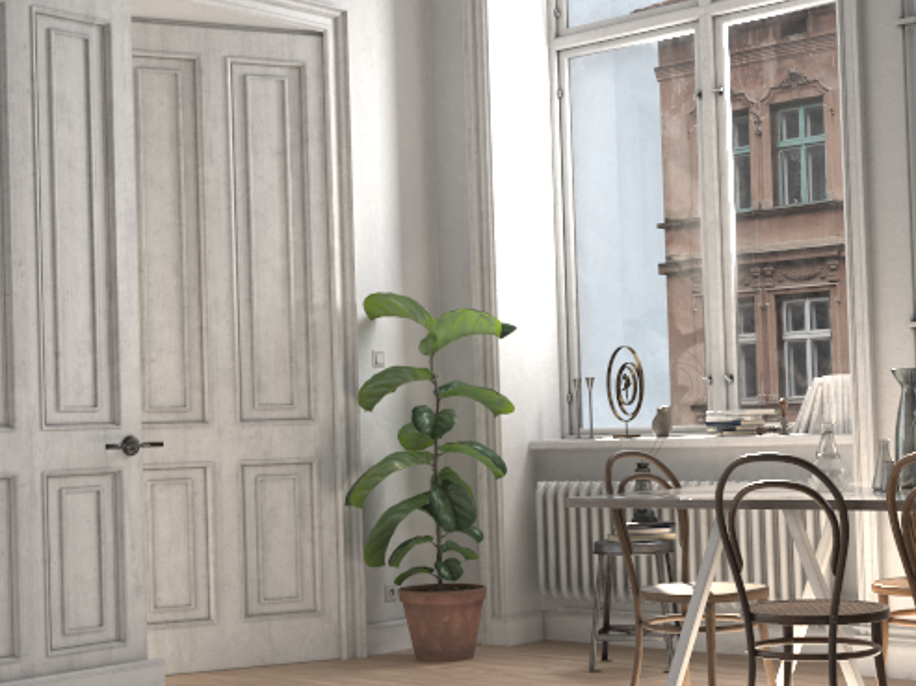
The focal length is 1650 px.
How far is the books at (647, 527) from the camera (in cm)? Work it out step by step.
Edge pixels: (611, 527), (675, 528)
Actual span ≈ 27.0 cm
Apparent span = sqrt((675 - 611)^2 + (528 - 527)^2) = 64 px
Distance from the camera = focal length * actual span / apparent span = 1650 * 27.0 / 64 = 696.1 cm
